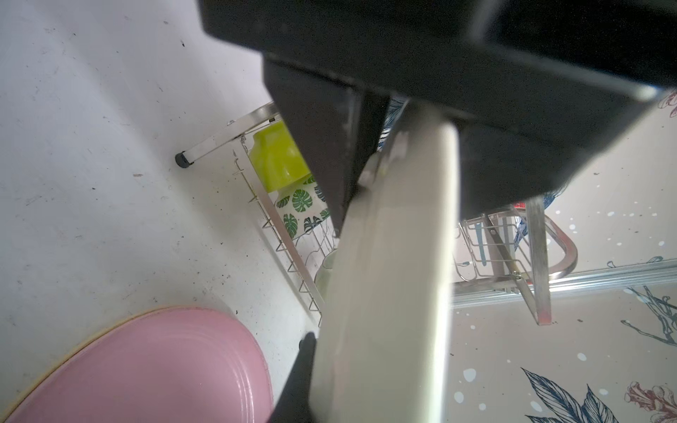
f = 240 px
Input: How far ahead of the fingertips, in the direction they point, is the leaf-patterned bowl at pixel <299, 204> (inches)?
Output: approximately 7.2 inches
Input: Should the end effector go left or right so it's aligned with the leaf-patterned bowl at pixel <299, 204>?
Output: left
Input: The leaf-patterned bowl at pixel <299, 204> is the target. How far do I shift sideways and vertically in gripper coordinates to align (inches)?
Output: left 1.6 inches, down 1.2 inches
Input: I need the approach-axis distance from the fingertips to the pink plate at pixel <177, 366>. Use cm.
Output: approximately 6.9 centimeters
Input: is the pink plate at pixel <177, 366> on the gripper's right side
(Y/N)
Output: N
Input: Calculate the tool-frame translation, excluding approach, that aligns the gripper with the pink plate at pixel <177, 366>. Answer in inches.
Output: left 5.5 inches, down 4.9 inches
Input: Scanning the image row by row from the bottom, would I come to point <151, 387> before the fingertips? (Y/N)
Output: Y
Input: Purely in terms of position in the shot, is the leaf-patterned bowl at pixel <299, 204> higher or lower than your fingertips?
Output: higher
